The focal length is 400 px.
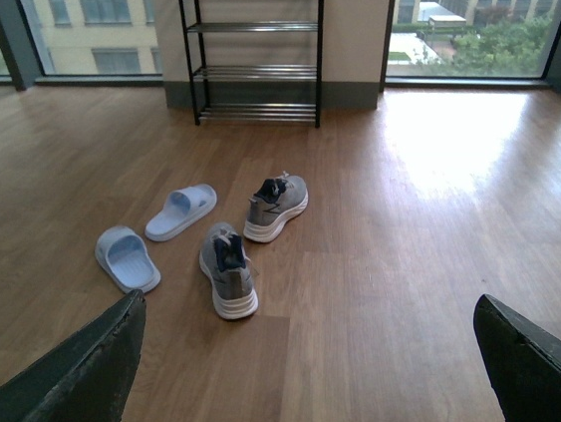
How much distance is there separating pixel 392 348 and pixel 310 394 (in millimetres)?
167

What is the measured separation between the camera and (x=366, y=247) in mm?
908

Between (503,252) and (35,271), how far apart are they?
1043 millimetres

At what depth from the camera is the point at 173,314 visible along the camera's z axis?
2.488ft

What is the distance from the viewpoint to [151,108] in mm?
1798

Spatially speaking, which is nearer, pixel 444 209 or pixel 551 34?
pixel 444 209

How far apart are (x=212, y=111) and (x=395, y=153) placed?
0.820 meters

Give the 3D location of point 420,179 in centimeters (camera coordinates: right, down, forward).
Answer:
(41.9, -9.5, 118.6)

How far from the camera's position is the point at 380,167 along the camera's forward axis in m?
1.255

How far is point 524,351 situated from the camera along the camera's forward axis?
0.081 metres

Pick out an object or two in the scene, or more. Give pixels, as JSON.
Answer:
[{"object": "rack", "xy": [254, 46]}]

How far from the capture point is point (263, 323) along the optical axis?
73.3cm

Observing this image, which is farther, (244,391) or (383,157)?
(383,157)

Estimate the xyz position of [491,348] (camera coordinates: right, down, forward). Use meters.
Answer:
(0.049, 0.032, 0.090)

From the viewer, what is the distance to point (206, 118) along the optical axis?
65.81 inches

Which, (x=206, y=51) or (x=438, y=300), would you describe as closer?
(x=438, y=300)

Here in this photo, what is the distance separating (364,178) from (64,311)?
854mm

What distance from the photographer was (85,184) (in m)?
1.193
